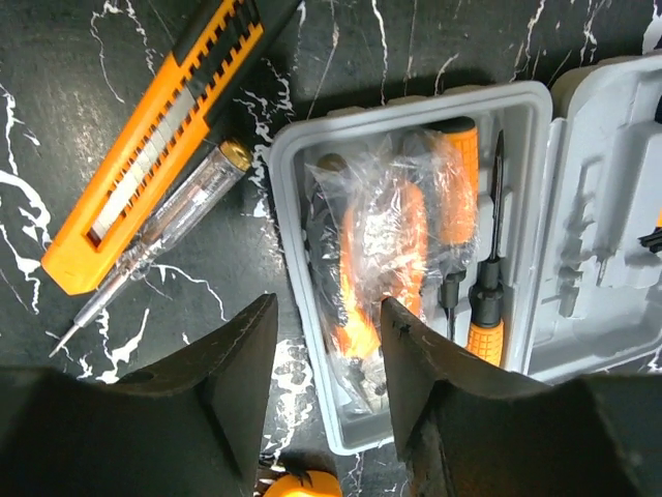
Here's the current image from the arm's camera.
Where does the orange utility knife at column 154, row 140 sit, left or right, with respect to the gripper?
Hmm, left.
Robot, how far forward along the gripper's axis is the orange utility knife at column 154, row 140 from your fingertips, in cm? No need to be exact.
The orange utility knife at column 154, row 140 is 4 cm ahead.
